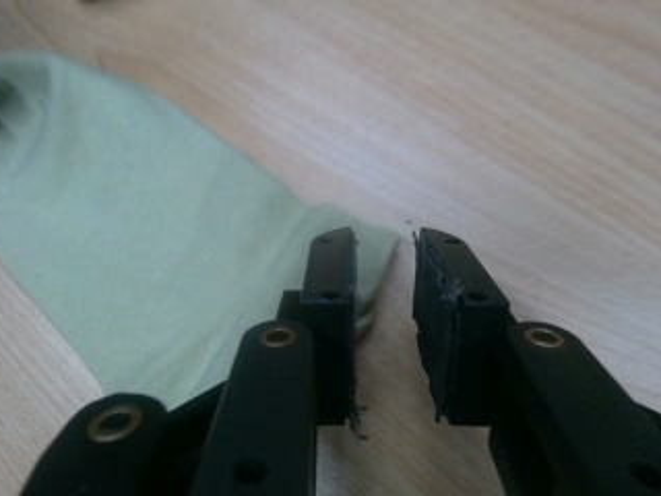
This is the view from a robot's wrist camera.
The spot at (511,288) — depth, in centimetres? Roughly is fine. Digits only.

13

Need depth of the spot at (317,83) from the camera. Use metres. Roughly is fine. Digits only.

0.16

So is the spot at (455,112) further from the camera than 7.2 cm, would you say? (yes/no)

Yes

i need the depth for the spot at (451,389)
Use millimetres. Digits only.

78

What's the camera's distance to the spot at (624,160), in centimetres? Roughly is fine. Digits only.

14

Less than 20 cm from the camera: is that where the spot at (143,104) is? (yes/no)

Yes

